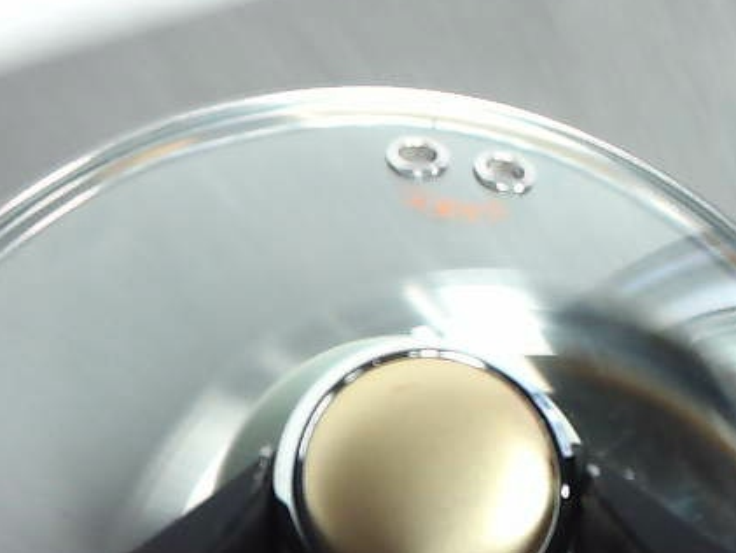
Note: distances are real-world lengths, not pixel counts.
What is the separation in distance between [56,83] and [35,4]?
2.62 inches

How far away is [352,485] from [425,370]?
0.070 ft

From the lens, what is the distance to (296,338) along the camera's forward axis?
0.25 m

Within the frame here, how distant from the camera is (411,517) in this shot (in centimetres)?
9.9

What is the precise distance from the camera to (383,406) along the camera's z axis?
11.1cm

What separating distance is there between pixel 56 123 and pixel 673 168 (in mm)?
433

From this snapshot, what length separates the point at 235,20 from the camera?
0.65 metres

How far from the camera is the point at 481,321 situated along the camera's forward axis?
0.21 m

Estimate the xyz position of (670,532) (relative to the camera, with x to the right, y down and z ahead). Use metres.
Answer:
(0.037, 0.032, 0.095)

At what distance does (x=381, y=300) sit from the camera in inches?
9.33

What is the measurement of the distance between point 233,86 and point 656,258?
0.44m

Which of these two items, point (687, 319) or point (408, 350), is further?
point (687, 319)

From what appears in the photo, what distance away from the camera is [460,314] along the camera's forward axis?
0.722ft

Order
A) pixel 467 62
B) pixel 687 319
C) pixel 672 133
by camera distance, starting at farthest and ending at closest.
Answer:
pixel 467 62 > pixel 672 133 > pixel 687 319

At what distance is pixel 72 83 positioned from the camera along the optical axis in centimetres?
61.4

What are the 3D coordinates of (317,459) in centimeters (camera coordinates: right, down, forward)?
(-0.7, 2.5, 10.7)

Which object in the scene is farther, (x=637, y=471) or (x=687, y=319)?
(x=687, y=319)

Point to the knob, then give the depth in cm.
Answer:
(430, 485), 10.2 cm
